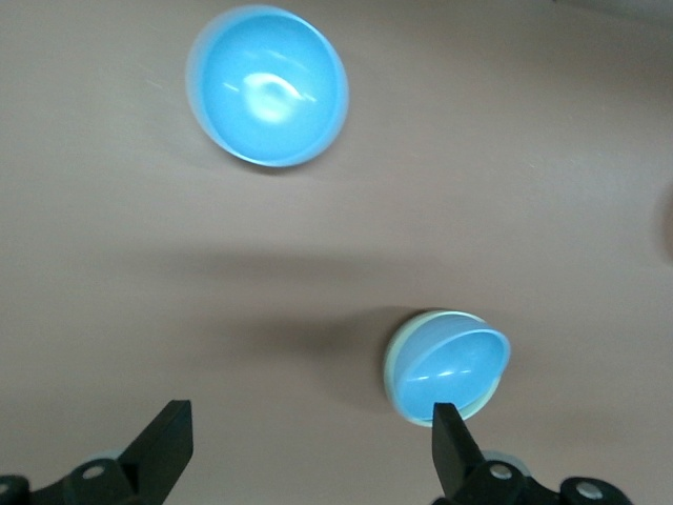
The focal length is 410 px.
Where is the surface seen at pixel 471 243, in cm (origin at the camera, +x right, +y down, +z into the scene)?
(15.6, -1.6, 48.1)

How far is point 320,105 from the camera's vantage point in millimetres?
403

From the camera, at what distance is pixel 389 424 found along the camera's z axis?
503 millimetres

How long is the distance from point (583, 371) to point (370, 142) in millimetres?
422

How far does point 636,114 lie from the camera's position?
494 millimetres

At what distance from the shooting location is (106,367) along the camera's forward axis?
0.422 meters

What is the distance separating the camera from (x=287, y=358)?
0.461 metres

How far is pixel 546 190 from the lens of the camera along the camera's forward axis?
487 mm

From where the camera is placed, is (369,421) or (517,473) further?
(369,421)

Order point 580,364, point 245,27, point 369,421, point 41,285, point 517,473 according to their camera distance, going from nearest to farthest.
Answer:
point 517,473 < point 245,27 < point 41,285 < point 369,421 < point 580,364

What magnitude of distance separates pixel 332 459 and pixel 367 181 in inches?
13.20

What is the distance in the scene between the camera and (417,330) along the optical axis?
44.5cm

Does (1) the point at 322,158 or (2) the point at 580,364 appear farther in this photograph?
(2) the point at 580,364

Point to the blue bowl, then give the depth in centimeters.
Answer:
(454, 369), 46.6 centimeters

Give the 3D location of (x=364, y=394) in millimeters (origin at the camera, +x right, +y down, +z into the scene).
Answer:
(29, 164, 488)

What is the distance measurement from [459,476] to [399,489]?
474 mm

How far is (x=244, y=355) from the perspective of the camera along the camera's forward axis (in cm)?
45.0

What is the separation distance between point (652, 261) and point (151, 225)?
62.0cm
